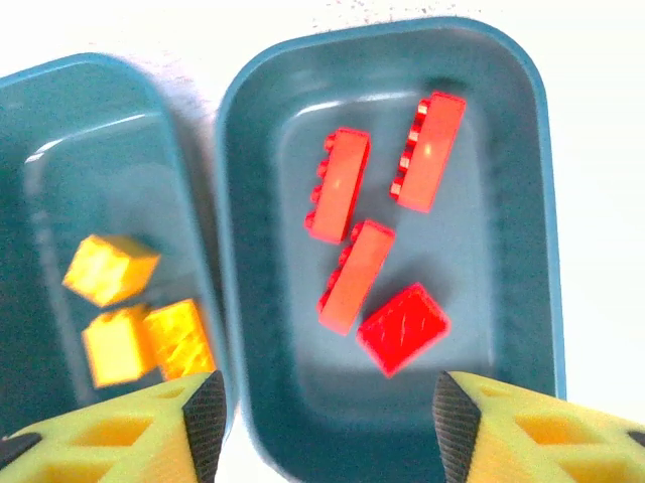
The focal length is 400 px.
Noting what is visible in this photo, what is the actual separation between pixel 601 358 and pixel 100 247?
0.32 meters

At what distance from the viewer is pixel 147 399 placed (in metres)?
0.07

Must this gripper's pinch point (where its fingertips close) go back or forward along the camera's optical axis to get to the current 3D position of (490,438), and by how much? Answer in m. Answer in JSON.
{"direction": "back", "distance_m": 0.029}

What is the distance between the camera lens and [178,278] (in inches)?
11.11

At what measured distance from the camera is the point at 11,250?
276mm

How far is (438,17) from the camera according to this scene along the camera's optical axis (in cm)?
19.1

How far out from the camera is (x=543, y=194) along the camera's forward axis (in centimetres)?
18.6

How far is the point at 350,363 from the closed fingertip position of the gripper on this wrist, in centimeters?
18.3

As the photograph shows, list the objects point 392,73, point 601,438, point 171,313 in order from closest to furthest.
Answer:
point 601,438 < point 392,73 < point 171,313

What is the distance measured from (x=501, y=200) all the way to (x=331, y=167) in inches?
4.05

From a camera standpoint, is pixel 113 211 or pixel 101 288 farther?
pixel 113 211

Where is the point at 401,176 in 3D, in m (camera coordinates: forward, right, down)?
(0.259, 0.051, -0.045)

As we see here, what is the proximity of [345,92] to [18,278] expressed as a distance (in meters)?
0.26

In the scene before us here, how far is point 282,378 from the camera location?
0.855 ft

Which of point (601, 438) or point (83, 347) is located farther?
point (83, 347)

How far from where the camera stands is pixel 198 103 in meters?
0.28

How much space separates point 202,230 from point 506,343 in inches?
7.60

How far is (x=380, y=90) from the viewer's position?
0.26 m

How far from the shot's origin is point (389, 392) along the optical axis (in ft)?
0.87

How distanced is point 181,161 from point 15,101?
120 mm

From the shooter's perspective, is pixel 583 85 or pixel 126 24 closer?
pixel 583 85

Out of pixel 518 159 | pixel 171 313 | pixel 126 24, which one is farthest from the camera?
pixel 126 24

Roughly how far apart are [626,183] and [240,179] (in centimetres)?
23.5

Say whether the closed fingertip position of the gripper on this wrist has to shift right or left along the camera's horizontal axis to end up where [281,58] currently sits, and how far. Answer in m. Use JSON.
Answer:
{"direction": "left", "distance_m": 0.024}

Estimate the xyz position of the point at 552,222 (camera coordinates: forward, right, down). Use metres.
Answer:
(0.187, 0.109, -0.011)

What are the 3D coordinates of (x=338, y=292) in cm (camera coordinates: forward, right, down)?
(23.5, 0.8, 2.8)

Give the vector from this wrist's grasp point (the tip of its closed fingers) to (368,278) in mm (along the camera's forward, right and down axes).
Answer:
(139, 25, -15)
